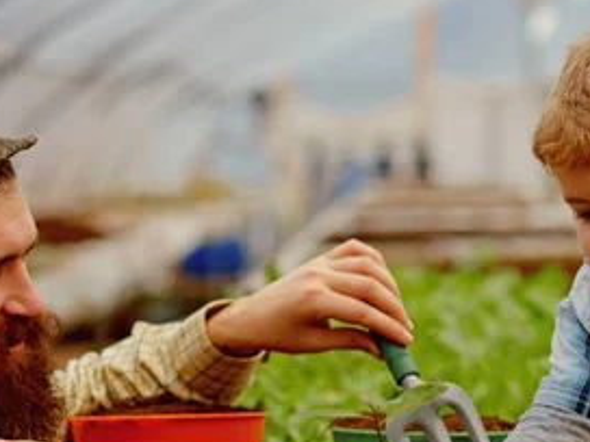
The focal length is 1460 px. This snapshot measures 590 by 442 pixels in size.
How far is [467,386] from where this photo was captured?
335 centimetres

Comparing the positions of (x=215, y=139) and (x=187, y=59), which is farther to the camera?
(x=215, y=139)

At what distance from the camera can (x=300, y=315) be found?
2.57m

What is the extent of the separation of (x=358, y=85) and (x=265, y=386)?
2542 centimetres

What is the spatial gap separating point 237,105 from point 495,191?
44.1 feet

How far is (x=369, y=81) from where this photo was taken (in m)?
28.9

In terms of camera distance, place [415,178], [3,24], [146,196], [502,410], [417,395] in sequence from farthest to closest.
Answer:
[415,178] → [146,196] → [3,24] → [502,410] → [417,395]

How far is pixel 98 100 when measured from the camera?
16.9 meters

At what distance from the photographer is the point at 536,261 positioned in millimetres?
7131

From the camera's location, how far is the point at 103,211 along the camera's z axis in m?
14.6

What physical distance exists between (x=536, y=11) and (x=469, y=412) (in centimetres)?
1993

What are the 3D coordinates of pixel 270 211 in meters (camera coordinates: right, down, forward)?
(-0.35, -0.14, 20.68)

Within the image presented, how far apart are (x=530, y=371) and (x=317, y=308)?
3.50 ft

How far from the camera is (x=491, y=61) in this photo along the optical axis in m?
29.1

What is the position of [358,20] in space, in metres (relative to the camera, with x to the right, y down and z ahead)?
(1.08, -3.38, 24.85)

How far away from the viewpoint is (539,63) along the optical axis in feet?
82.8

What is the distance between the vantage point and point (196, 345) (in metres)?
2.82

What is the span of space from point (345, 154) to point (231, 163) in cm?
524

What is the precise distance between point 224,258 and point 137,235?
2.02m

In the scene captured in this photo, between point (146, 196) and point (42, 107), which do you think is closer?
point (42, 107)

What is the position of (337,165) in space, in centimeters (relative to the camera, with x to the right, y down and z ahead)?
(71, -93, 2465)

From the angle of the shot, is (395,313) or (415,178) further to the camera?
(415,178)

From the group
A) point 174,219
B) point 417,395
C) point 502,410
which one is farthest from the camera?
point 174,219
